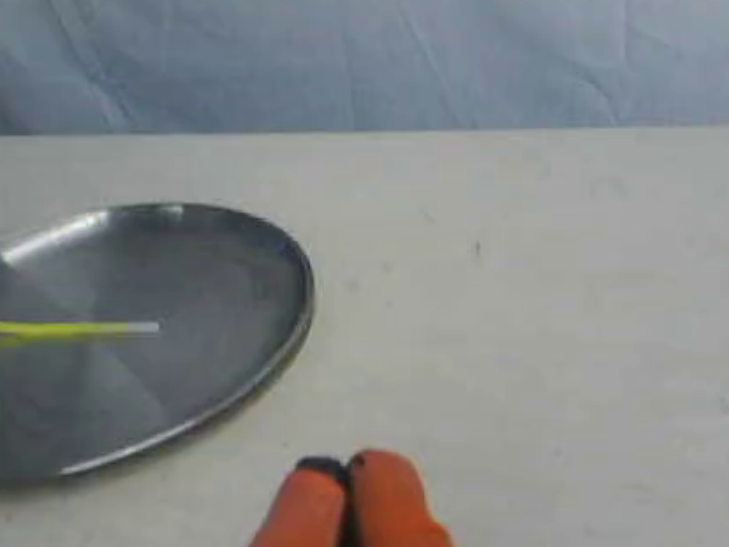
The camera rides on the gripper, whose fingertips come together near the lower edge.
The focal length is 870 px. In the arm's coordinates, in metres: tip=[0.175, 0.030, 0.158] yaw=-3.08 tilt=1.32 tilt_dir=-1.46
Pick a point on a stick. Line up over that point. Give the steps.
Stick: pixel (4, 328)
Where the gripper would land: below the image
Error right in the image ≈ -0.229 m
Error up in the image ≈ 0.327 m
Image right, in the arm's axes = (cos(yaw), sin(yaw)) = (cos(-3.08), sin(-3.08)) = (-0.998, -0.062)
Image up, in the arm's axes = (-sin(yaw), cos(yaw)) = (0.062, -0.998)
Move = error right × image right + error up × image up = -0.229 × (-0.998, -0.062) + 0.327 × (0.062, -0.998) = (0.249, -0.312) m
Goal = tip + move = (0.175, 0.030) + (0.249, -0.312) = (0.424, -0.282) m
Length of the move = √(0.249² + (-0.312)²) = 0.399 m
Lined up to begin with (within 0.02 m)? 0.399 ≥ 0.02, so no
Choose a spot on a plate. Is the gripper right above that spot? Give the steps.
Plate: pixel (233, 280)
Where the gripper would land: below the image
Error right in the image ≈ -0.097 m
Error up in the image ≈ 0.355 m
Image right, in the arm's axes = (cos(yaw), sin(yaw)) = (cos(-3.08), sin(-3.08)) = (-0.998, -0.062)
Image up, in the arm's axes = (-sin(yaw), cos(yaw)) = (0.062, -0.998)
Move = error right × image right + error up × image up = -0.097 × (-0.998, -0.062) + 0.355 × (0.062, -0.998) = (0.119, -0.348) m
Goal = tip + move = (0.175, 0.030) + (0.119, -0.348) = (0.294, -0.318) m
Length of the move = √(0.119² + (-0.348)²) = 0.368 m
Lined up (within 0.02 m)? 0.368 ≥ 0.02, so no
